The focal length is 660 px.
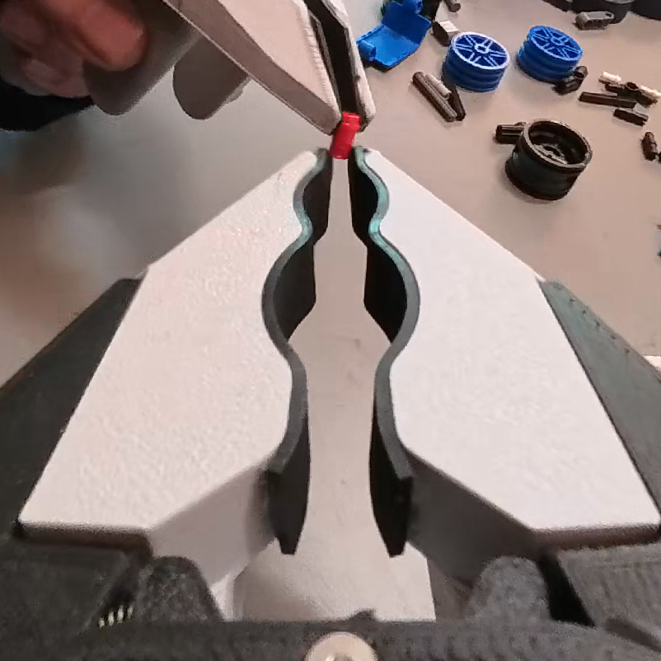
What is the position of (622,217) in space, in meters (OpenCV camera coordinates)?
(0.128, -0.051, 0.284)

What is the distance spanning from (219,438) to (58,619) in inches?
0.85

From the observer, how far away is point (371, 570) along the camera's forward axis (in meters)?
0.188

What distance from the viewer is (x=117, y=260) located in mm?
221

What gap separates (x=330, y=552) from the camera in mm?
188

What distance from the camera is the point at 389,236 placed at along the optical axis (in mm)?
102

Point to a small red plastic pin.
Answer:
(344,138)

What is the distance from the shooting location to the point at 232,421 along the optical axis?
77 mm

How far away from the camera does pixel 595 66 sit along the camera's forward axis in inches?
13.74

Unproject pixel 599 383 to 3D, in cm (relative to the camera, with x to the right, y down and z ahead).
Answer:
(3.2, 0.6, 8.0)

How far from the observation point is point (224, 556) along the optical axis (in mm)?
77

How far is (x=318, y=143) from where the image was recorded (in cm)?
27.1

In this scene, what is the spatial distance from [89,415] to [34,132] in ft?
0.666
